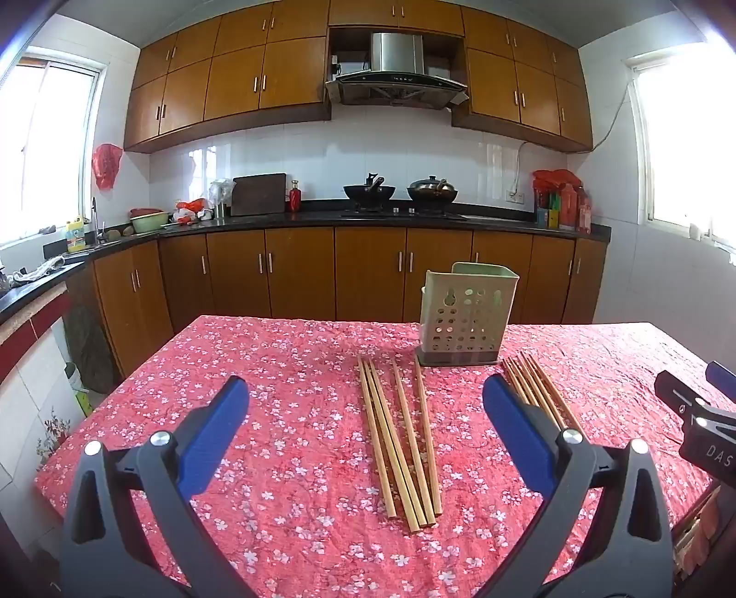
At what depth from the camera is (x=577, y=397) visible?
302 mm

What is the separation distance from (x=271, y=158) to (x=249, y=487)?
6.837 ft

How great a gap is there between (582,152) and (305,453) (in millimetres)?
2636

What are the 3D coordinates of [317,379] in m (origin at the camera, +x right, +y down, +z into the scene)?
(-0.067, 0.107, 0.368)

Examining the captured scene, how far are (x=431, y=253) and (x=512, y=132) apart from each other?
49.12 inches

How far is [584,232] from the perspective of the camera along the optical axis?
59.25 inches

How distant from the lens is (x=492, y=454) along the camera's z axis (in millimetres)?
239

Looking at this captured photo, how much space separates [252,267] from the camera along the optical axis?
147.6 centimetres

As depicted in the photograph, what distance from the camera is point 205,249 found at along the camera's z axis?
1.431m

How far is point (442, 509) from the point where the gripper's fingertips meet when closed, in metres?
0.160

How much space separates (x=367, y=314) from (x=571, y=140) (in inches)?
77.66

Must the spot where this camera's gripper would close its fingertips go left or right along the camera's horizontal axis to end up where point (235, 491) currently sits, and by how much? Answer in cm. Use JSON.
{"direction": "left", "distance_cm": 11.7}

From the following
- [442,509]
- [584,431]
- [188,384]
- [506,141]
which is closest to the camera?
[442,509]

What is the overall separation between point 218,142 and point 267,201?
69.5 cm

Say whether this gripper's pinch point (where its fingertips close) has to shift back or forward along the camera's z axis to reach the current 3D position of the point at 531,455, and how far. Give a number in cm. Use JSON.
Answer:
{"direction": "back", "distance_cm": 6.5}

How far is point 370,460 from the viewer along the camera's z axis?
243 millimetres

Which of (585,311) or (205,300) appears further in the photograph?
(585,311)

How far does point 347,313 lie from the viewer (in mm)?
1593

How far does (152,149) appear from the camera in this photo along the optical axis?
1.562 metres

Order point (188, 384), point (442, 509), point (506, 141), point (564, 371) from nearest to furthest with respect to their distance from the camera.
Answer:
point (442, 509)
point (188, 384)
point (564, 371)
point (506, 141)

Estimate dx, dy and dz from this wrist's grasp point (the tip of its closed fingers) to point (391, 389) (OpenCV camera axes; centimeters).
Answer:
(3.2, 8.1, 22.3)

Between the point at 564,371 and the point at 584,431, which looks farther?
the point at 564,371

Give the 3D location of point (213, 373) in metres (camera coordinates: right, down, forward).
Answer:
(-0.223, 0.106, 0.357)

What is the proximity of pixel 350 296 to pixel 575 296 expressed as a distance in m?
1.561

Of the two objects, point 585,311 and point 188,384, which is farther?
point 585,311

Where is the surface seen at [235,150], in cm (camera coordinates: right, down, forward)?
(-99.7, -113.3, 175.8)

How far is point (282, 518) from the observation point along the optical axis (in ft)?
0.565
